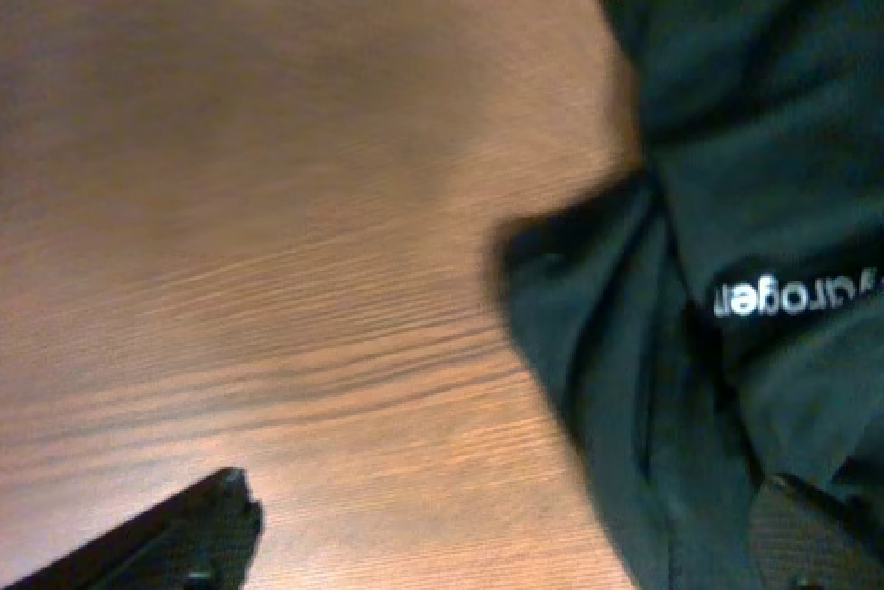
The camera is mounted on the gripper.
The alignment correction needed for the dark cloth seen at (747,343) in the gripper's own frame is 8.0 centimeters right and 2.5 centimeters down.
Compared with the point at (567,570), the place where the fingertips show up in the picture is higher.
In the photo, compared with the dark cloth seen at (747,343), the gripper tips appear lower.
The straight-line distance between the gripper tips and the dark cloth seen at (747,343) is 12.7 centimeters.
